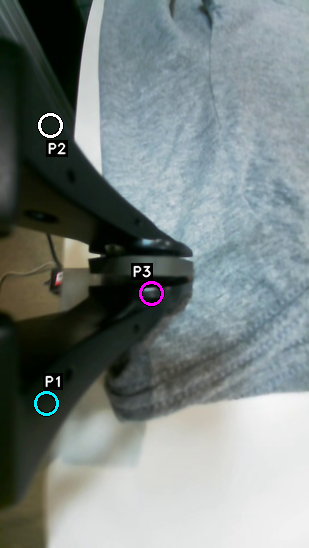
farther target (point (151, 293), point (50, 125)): point (151, 293)
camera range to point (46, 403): 50 millimeters
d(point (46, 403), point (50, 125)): 60 millimeters
